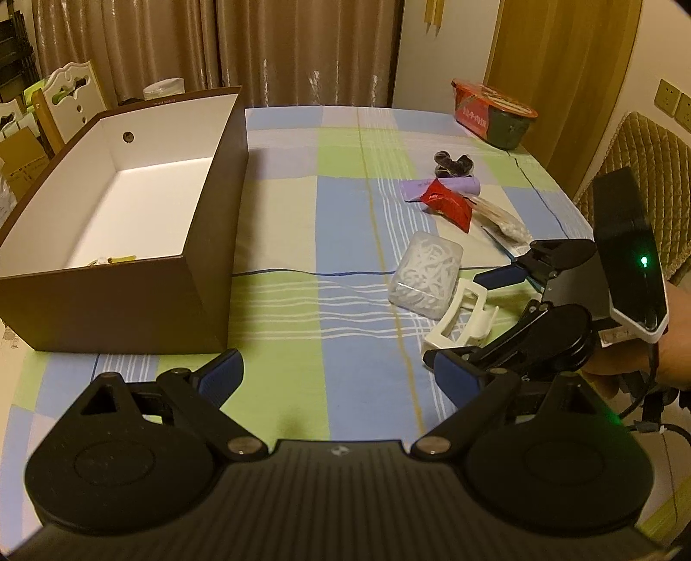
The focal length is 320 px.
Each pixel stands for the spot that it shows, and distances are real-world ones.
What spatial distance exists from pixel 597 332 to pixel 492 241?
24.2 cm

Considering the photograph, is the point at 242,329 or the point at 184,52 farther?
the point at 184,52

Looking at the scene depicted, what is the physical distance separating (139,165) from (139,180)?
42 mm

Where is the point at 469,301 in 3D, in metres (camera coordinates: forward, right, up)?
(0.278, 0.120, -0.024)

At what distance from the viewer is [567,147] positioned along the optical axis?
0.751 metres

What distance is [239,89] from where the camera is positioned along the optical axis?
14.94 inches

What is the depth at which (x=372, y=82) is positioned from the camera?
132.5 cm

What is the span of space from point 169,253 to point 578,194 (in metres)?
1.145

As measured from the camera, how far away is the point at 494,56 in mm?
556

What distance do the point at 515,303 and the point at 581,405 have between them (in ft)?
0.879

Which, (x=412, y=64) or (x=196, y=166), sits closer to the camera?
(x=196, y=166)

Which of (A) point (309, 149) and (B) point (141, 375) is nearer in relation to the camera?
(B) point (141, 375)

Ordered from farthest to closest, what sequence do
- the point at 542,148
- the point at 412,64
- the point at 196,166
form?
1. the point at 412,64
2. the point at 542,148
3. the point at 196,166

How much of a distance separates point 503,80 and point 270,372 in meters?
0.798

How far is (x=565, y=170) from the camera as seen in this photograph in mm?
813

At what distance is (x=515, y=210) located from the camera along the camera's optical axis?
0.417m

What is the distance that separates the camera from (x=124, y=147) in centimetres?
40.4

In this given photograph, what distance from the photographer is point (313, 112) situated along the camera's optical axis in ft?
1.936

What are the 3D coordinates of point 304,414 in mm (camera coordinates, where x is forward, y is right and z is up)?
(227, -26, -106)

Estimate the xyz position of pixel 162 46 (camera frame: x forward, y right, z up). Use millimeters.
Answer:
(1027, -809, 1049)

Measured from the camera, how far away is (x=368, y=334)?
0.277 m

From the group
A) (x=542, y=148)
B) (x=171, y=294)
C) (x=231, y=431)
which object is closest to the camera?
(x=231, y=431)

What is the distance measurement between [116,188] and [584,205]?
1.186 metres
